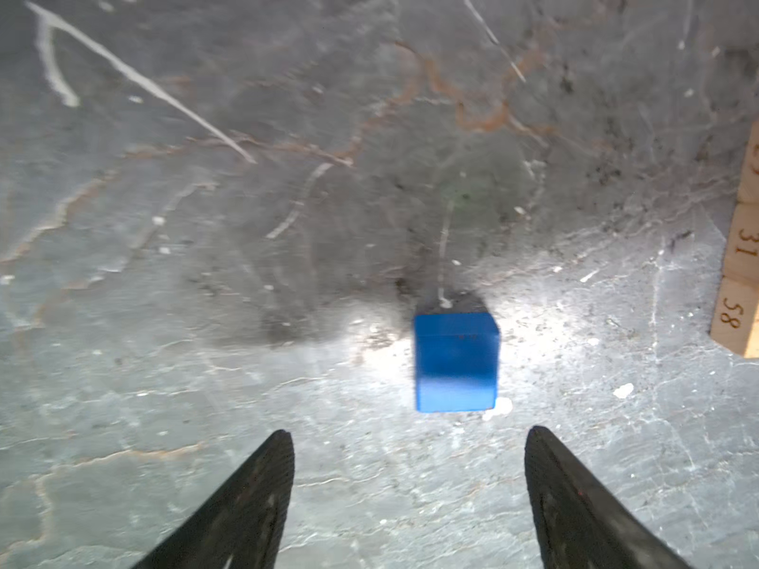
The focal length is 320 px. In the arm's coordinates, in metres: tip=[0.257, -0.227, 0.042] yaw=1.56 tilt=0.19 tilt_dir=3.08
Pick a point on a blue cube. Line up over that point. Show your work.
Blue cube: at (456, 362)
Spot straight below the gripper: (405, 378)
Offset right in the picture ≈ 0.018 m
Offset up in the picture ≈ 0.016 m
Picture right, in the arm's axes = (cos(yaw), sin(yaw)) = (cos(1.56), sin(1.56)) = (0.011, 1.000)
Picture up, in the arm's axes = (-sin(yaw), cos(yaw)) = (-1.000, 0.011)
Move = offset right × picture right + offset up × picture up = 0.018 × (0.011, 1.000) + 0.016 × (-1.000, 0.011) = (-0.016, 0.018) m
New position = tip + move = (0.257, -0.227) + (-0.016, 0.018) = (0.241, -0.209) m
Distance to move = √((-0.016)² + 0.018²) = 0.024 m
Lined up before the move (within 0.02 m)? 0.024 ≥ 0.02, so no
